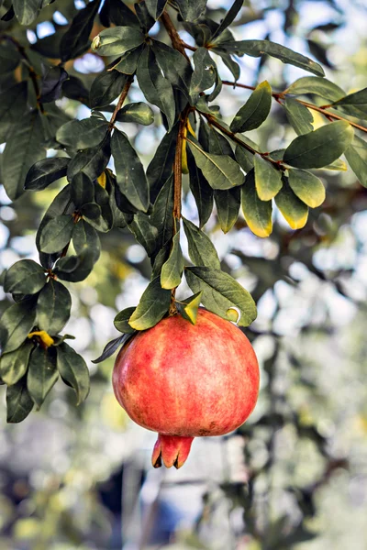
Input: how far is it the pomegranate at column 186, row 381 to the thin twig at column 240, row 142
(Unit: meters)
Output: Approx. 0.153 m.
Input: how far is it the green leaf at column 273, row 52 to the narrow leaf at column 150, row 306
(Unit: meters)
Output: Approx. 0.179 m.
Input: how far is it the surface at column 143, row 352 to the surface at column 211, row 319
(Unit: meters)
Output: Approx. 0.050 m.
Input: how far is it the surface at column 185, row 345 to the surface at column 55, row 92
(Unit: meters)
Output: Approx. 0.213 m.
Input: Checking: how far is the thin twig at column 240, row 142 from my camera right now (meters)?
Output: Approx. 0.606 m.
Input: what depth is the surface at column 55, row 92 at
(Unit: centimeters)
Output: Approx. 67.9 cm.
